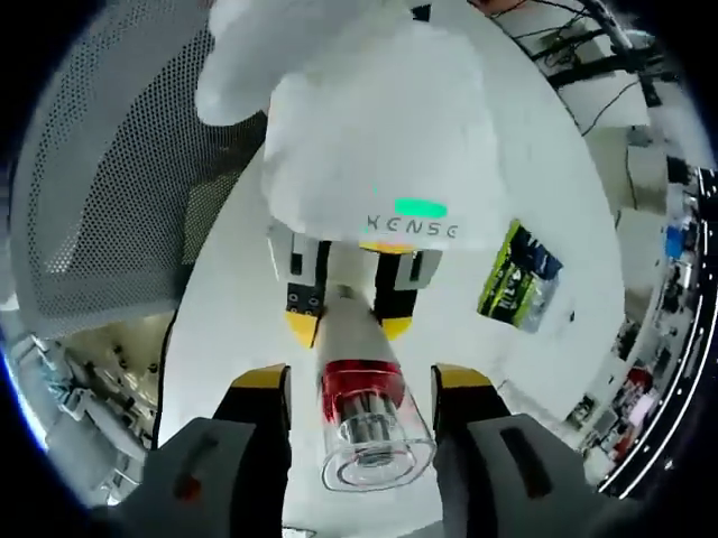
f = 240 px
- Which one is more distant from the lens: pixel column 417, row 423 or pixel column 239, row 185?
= pixel column 239, row 185
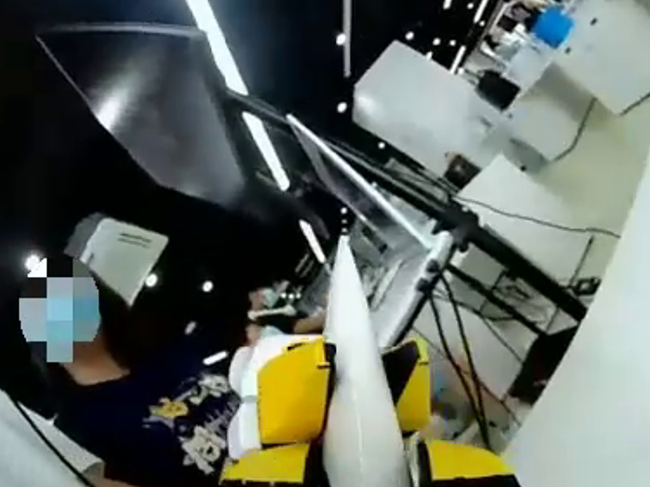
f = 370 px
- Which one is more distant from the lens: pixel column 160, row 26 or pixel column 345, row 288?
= pixel column 160, row 26
